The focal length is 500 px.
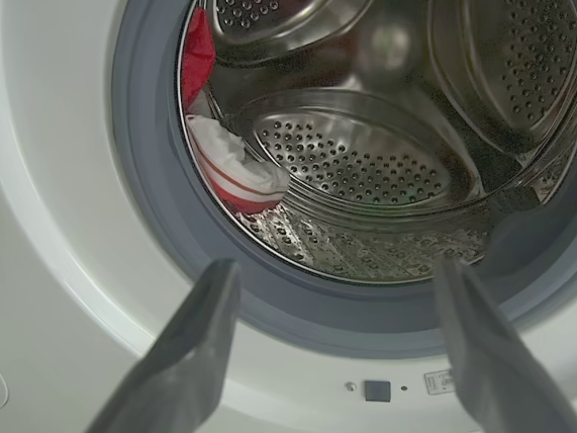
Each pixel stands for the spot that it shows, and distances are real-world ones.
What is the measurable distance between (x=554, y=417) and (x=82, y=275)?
1.305 ft

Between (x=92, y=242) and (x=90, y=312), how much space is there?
57 mm

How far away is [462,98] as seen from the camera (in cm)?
65.9

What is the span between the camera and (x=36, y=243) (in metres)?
0.387

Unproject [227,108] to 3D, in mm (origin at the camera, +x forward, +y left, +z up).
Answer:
(740, 86, 153)

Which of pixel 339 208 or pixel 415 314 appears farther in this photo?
pixel 339 208

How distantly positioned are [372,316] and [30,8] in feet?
1.036

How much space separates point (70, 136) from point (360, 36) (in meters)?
0.415

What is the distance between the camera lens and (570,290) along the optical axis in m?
0.330

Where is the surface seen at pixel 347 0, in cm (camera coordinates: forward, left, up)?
(63.0, -7.3, 26.8)

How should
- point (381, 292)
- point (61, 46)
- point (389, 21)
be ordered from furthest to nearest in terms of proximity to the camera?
point (389, 21), point (381, 292), point (61, 46)

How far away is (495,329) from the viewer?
81 millimetres

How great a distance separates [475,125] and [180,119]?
439 mm

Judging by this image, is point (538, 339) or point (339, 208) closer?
point (538, 339)

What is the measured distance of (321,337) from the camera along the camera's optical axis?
397 mm

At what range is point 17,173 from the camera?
0.373m

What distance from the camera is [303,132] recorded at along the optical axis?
73.2 centimetres

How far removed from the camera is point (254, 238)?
0.457 metres

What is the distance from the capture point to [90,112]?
0.351 m

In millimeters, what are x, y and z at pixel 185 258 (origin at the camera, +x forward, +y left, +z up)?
(385, 77, -32)

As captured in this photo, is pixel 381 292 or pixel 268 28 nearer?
pixel 381 292

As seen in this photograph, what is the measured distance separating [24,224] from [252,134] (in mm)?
409

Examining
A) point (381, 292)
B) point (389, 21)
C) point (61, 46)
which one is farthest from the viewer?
point (389, 21)
